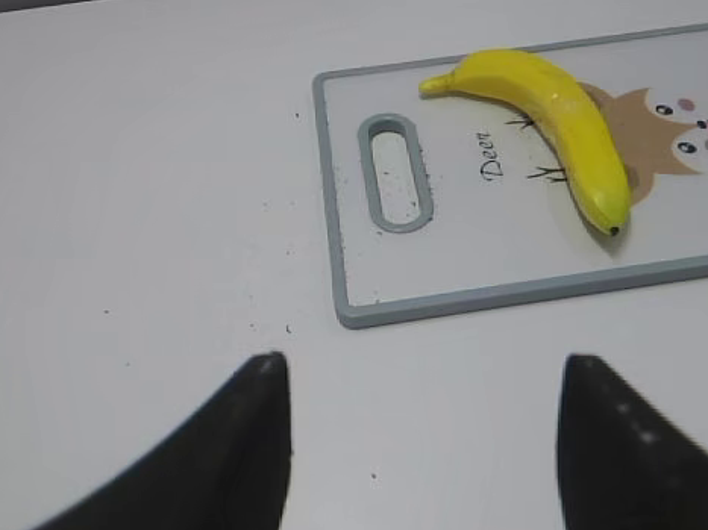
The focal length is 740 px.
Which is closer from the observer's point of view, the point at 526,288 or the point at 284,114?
the point at 526,288

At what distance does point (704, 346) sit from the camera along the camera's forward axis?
0.392 meters

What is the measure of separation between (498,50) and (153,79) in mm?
264

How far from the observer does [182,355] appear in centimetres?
42.0

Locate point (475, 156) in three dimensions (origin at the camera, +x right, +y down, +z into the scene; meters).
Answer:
(0.080, -0.072, 0.487)

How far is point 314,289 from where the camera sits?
17.23 inches

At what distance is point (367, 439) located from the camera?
1.240ft

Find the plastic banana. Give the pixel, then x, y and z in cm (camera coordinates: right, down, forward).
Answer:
[555,130], at (12.9, -8.5, 46.4)

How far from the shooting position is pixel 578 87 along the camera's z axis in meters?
0.472

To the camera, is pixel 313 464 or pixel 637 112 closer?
pixel 313 464

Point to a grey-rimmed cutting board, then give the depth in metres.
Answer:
[361, 311], 0.419 metres

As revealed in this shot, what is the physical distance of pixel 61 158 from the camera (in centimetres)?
53.0

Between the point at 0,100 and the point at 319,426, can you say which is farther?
the point at 0,100

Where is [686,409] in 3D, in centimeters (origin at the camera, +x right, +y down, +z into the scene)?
(16.6, 7.2, 37.1)

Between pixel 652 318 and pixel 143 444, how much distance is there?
0.275 meters

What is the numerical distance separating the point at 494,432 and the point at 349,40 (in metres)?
0.352

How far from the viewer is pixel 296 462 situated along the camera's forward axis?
1.230 feet

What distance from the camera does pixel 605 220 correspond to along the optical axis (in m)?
0.414

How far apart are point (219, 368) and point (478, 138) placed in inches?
8.96
